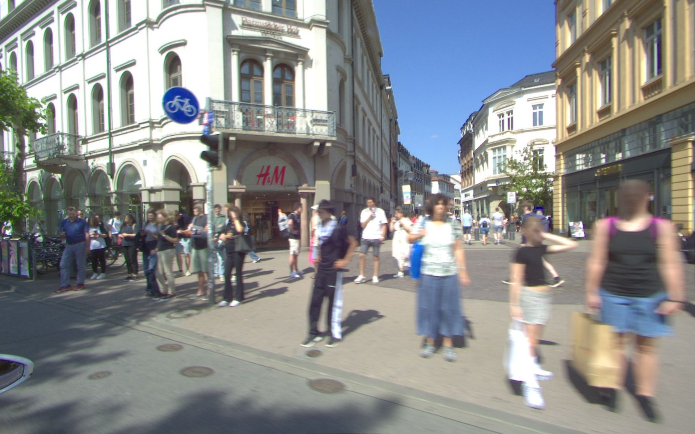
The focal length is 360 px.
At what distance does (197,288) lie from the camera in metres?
7.71

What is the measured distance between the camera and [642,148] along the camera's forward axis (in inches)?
598

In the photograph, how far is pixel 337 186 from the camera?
17.7 metres

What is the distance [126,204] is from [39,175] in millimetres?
8688

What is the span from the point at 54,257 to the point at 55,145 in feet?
30.4

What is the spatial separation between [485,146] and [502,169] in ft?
19.5

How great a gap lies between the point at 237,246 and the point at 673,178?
16.6 m

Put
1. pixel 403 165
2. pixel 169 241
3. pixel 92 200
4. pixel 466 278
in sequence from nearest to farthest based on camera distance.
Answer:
pixel 466 278 → pixel 169 241 → pixel 92 200 → pixel 403 165

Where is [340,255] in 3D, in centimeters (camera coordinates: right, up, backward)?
(-10, -37, -433)

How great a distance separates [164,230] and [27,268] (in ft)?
18.4

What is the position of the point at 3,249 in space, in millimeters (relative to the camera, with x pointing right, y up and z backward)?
(-9837, -697, -10149)

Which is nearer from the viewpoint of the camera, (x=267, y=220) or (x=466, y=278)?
(x=466, y=278)

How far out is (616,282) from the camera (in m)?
2.75

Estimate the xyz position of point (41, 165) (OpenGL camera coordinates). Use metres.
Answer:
(-17.30, 3.18, -20.02)

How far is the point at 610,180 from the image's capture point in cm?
1728

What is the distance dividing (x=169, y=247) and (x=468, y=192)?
50.5m

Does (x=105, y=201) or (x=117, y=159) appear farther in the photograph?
(x=105, y=201)

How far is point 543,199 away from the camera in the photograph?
32.3 metres

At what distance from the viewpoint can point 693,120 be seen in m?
13.4

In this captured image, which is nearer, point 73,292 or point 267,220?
point 73,292

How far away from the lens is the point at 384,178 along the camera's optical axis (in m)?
36.4

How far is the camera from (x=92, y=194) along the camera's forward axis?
17361 mm

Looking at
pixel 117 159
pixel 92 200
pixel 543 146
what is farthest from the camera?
pixel 543 146
